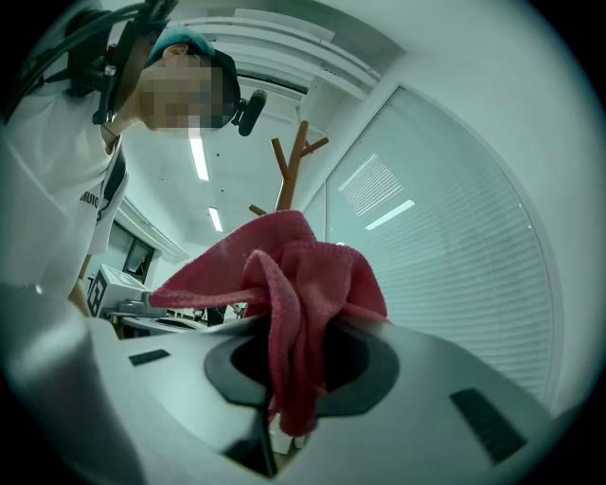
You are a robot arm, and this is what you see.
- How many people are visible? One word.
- One
- Please report the distance between the lens and the cloth at pixel column 303, row 275. I need it in cm.
- Maybe 8.9 cm.
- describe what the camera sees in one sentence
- A fisheye view of an office-like room with a pinkish-red cloth held at the gripper, a person with a blurred face leaning in at the upper left, a wooden coat stand behind, and a window or glass panel with blinds on the right.
